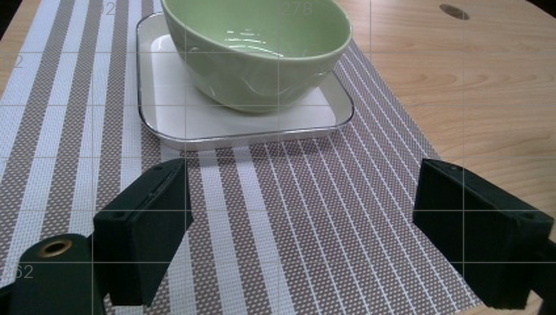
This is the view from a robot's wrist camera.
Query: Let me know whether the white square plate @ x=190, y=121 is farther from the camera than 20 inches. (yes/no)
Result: no
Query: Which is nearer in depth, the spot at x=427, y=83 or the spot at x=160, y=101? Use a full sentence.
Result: Looking at the spot at x=427, y=83 and the spot at x=160, y=101, what sits nearer the lens is the spot at x=160, y=101.
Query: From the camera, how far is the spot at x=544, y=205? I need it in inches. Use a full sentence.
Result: Looking through the camera, the spot at x=544, y=205 is about 8.6 inches away.
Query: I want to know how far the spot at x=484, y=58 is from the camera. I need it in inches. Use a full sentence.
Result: The range from the camera to the spot at x=484, y=58 is 14.2 inches.
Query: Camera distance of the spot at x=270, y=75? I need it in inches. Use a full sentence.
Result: The spot at x=270, y=75 lies at roughly 6.2 inches from the camera.
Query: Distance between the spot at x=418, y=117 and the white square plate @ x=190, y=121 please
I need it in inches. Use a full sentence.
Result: Taking depth into account, the spot at x=418, y=117 and the white square plate @ x=190, y=121 are 7.7 inches apart.
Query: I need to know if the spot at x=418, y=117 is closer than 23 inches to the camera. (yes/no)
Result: yes
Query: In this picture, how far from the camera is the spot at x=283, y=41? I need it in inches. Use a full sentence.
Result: The camera sees the spot at x=283, y=41 at a depth of 9.3 inches.
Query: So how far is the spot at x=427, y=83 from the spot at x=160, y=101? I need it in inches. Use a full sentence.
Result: A string stretched from the spot at x=427, y=83 to the spot at x=160, y=101 would measure 10.2 inches.
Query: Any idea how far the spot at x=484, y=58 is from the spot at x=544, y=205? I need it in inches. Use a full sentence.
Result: The direct distance between the spot at x=484, y=58 and the spot at x=544, y=205 works out to 8.8 inches.
